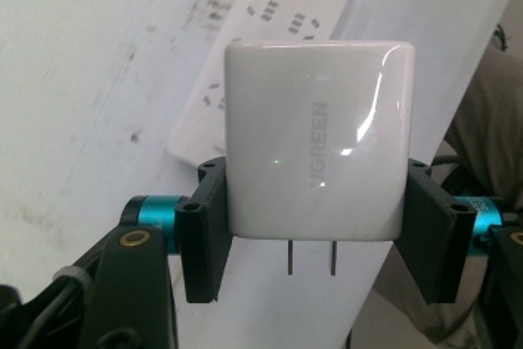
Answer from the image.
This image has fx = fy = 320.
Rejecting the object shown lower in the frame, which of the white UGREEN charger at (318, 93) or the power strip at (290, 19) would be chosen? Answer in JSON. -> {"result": "the power strip"}
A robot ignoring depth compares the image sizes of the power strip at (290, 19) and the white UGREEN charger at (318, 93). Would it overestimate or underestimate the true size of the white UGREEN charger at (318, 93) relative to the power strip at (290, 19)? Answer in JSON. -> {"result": "overestimate"}
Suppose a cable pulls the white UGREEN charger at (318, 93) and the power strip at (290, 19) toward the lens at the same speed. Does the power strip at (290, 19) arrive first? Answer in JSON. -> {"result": "no"}
